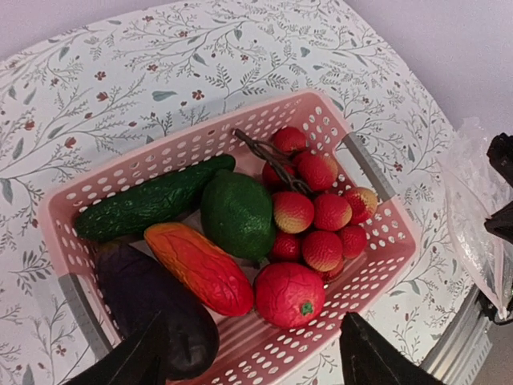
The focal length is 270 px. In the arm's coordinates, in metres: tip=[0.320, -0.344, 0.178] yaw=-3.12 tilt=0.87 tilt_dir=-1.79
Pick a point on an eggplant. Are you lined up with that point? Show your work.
Eggplant: at (138, 288)
Spot straight below the gripper: (212, 308)
Error right in the image ~ -0.060 m
Error up in the image ~ 0.013 m
Image right, in the arm's axes = (cos(yaw), sin(yaw)) = (cos(-3.12), sin(-3.12)) = (-1.000, -0.022)
Image up, in the arm's axes = (-sin(yaw), cos(yaw)) = (0.022, -1.000)
Move = error right * image right + error up * image up = -0.060 * (-1.000, -0.022) + 0.013 * (0.022, -1.000) = (0.060, -0.012) m
New position = tip + move = (0.320, -0.344) + (0.060, -0.012) = (0.380, -0.356) m
Distance to move = sqrt(0.060**2 + (-0.012)**2) = 0.061 m
Lined up (within 0.02 m)? 0.061 >= 0.02, so no
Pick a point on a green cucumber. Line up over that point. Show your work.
Green cucumber: at (154, 202)
Spot straight below the gripper: (212, 308)
Error right in the image ~ -0.056 m
Error up in the image ~ 0.088 m
Image right, in the arm's axes = (cos(yaw), sin(yaw)) = (cos(-3.12), sin(-3.12)) = (-1.000, -0.022)
Image up, in the arm's axes = (-sin(yaw), cos(yaw)) = (0.022, -1.000)
Move = error right * image right + error up * image up = -0.056 * (-1.000, -0.022) + 0.088 * (0.022, -1.000) = (0.058, -0.087) m
New position = tip + move = (0.320, -0.344) + (0.058, -0.087) = (0.378, -0.431) m
Distance to move = sqrt(0.058**2 + (-0.087)**2) = 0.105 m
Lined up already (within 0.02 m)? 0.105 >= 0.02, so no
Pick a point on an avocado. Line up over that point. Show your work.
Avocado: at (236, 210)
Spot straight below the gripper: (212, 308)
Error right in the image ~ 0.014 m
Error up in the image ~ 0.082 m
Image right, in the arm's axes = (cos(yaw), sin(yaw)) = (cos(-3.12), sin(-3.12)) = (-1.000, -0.022)
Image up, in the arm's axes = (-sin(yaw), cos(yaw)) = (0.022, -1.000)
Move = error right * image right + error up * image up = 0.014 * (-1.000, -0.022) + 0.082 * (0.022, -1.000) = (-0.012, -0.082) m
New position = tip + move = (0.320, -0.344) + (-0.012, -0.082) = (0.308, -0.426) m
Distance to move = sqrt((-0.012)**2 + (-0.082)**2) = 0.083 m
Lined up already (within 0.02 m)? 0.083 >= 0.02, so no
